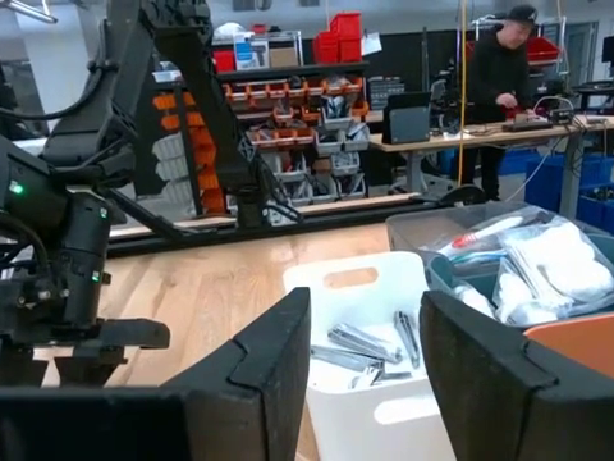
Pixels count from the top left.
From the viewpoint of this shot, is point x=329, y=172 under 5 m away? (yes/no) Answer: yes
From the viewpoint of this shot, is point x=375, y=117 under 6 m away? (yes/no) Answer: yes
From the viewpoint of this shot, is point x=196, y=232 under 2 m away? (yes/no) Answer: yes
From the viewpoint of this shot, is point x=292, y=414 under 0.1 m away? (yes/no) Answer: yes
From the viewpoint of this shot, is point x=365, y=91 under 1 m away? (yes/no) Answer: no
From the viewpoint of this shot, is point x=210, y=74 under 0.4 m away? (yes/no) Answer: no
